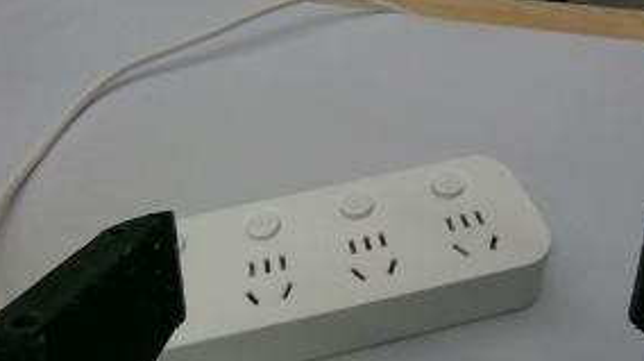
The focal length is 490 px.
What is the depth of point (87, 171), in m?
0.30
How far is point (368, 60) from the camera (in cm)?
36.2
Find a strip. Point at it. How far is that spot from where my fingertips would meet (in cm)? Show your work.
Where the fingertips would meet: at (398, 235), depth ≈ 11.2 cm
Strip: at (357, 255), depth ≈ 19.8 cm
Forward = object depth − fingertip depth = 19.8 − 11.2 = 8.6 cm
Right of the fingertips ≈ -1.0 cm
Down from the fingertips ≈ 1.4 cm
Straight-line distance = √(forward² + right² + down²) = √(8.6² + (-1.0)² + 1.4²) = 8.8 cm
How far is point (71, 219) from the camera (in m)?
0.27
